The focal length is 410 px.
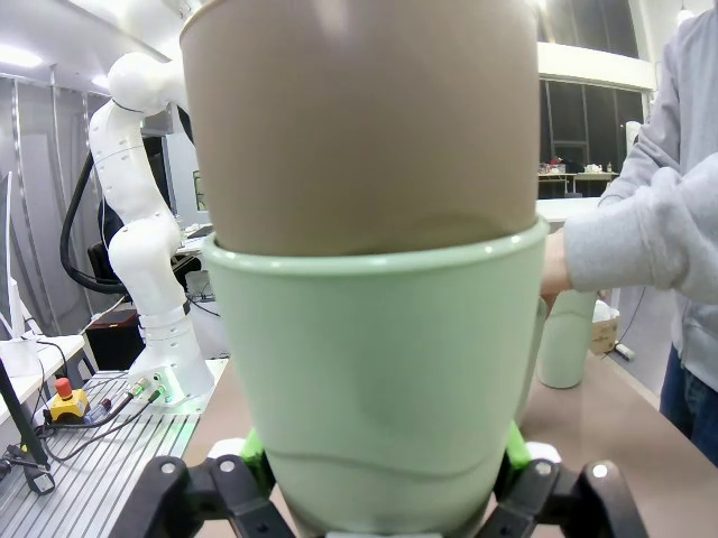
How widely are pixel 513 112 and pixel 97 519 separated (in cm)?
73.3

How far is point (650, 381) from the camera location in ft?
5.86

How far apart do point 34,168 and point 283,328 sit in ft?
14.43

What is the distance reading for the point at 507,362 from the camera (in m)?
0.07

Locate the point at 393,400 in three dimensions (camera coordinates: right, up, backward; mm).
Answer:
(7, -21, -68)

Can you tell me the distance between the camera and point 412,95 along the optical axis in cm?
5.4

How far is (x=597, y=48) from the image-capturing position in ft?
16.86

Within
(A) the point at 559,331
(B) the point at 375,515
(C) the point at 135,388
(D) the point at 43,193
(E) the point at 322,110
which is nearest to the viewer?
(E) the point at 322,110

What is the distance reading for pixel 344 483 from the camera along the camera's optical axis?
3.12 inches

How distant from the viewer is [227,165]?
0.214 ft

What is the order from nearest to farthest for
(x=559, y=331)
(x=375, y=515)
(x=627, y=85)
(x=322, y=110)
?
1. (x=322, y=110)
2. (x=375, y=515)
3. (x=559, y=331)
4. (x=627, y=85)

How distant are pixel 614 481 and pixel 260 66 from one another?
11.6 cm

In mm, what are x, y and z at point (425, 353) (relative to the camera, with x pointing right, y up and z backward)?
(11, -12, -65)

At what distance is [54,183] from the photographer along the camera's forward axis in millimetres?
3281

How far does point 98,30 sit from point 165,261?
327.7 centimetres

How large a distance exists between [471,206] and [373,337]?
0.03m

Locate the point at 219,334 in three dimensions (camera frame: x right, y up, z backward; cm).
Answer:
(-87.7, -33.4, -245.5)

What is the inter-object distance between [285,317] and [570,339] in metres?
0.49

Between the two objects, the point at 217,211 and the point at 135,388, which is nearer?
the point at 217,211

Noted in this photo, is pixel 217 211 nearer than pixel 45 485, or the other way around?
pixel 217 211

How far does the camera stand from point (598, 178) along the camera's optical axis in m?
6.28

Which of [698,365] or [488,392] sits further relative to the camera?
[698,365]

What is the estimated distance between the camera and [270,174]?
0.201 ft
